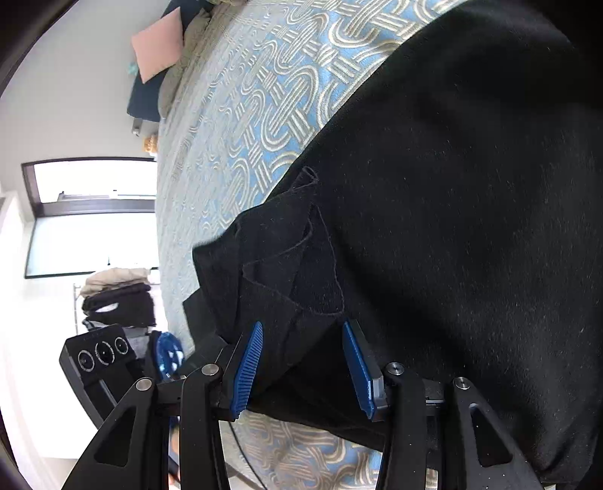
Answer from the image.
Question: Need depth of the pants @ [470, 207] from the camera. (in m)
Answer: The z-distance from the camera to the pants @ [470, 207] is 0.083 m.

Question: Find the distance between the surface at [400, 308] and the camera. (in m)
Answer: Looking through the camera, the surface at [400, 308] is about 0.109 m away.

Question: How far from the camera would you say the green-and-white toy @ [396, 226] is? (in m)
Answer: I can't find the green-and-white toy in this picture.

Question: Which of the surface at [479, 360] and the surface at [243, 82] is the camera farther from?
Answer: From the camera's viewpoint, the farther of the surface at [479, 360] and the surface at [243, 82] is the surface at [243, 82].

